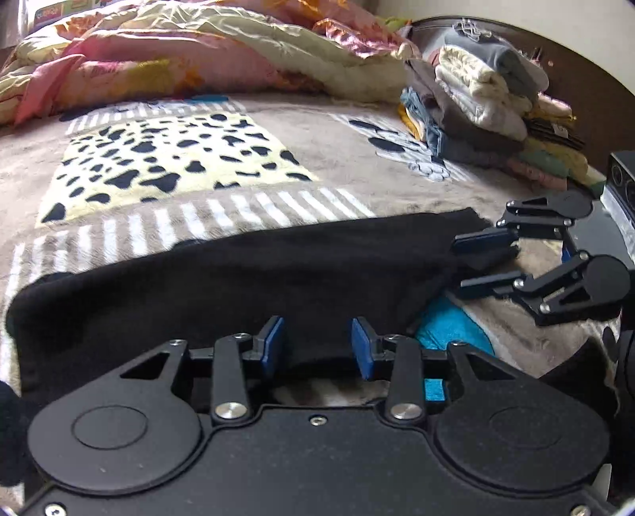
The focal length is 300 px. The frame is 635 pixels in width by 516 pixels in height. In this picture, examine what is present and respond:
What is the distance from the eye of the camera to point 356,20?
2.439 feet

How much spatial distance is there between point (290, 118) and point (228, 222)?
13.02 inches

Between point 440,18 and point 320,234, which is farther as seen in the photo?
point 440,18

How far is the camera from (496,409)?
2.06 inches

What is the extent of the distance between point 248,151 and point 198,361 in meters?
0.300

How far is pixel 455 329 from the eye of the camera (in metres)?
0.198

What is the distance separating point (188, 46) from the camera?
0.470m

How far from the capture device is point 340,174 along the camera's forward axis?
34.5cm

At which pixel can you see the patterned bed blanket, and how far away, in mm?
[337,131], 473 mm

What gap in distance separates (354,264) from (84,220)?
231 millimetres

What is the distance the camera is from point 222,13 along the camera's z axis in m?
0.541

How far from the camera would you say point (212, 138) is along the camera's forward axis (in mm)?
354

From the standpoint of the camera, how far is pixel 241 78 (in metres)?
0.555

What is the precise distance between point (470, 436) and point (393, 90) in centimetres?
84.8

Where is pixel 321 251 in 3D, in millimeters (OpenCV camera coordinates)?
(2, -3, 213)

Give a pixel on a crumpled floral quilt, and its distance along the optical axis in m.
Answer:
(198, 52), 0.482 m

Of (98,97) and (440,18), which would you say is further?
(440,18)

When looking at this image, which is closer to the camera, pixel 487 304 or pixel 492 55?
pixel 487 304

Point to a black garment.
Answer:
(237, 278)

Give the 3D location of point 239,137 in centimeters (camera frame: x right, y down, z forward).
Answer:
(-10.8, -16.0, 37.1)
